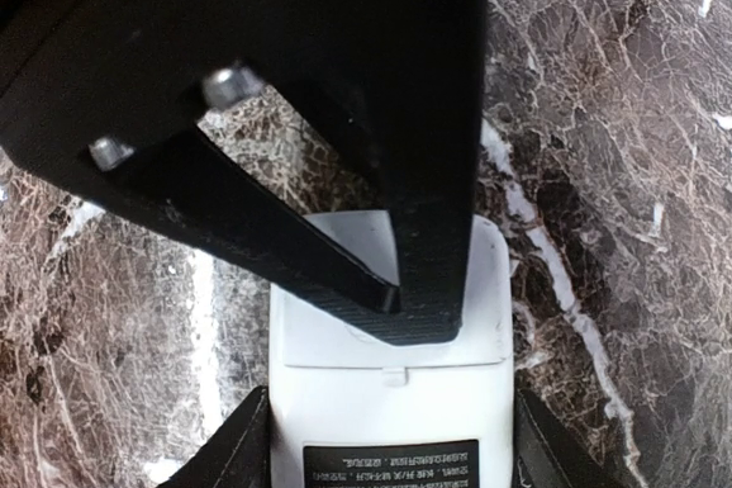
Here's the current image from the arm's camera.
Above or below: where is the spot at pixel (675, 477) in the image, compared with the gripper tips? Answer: below
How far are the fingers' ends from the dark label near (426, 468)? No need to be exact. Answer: 2cm
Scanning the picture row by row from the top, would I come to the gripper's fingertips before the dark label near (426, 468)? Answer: yes
